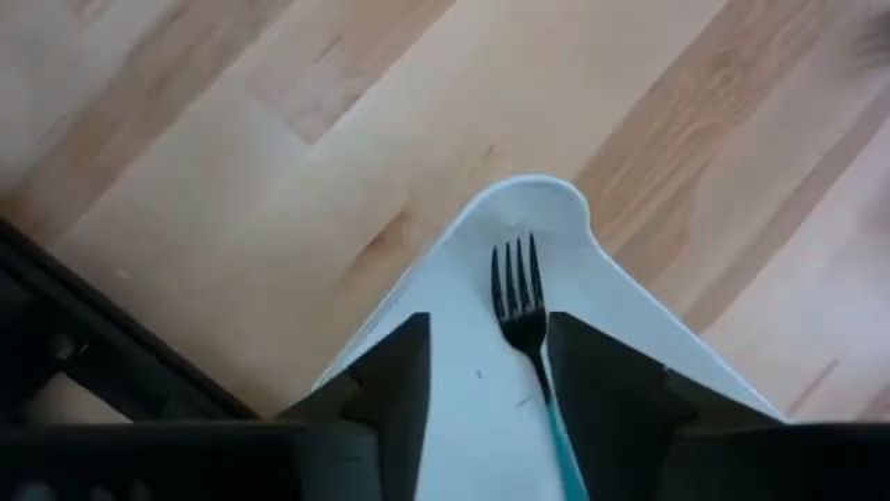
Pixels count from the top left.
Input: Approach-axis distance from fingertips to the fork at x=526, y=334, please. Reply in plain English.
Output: Approximately 9 centimeters.
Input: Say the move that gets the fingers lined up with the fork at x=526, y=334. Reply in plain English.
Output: Roughly 3 centimeters right and 5 centimeters down.
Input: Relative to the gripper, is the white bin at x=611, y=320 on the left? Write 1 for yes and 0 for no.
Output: 0
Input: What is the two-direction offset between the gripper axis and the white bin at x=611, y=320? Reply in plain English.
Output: Move the gripper 7 centimeters right and 5 centimeters down.
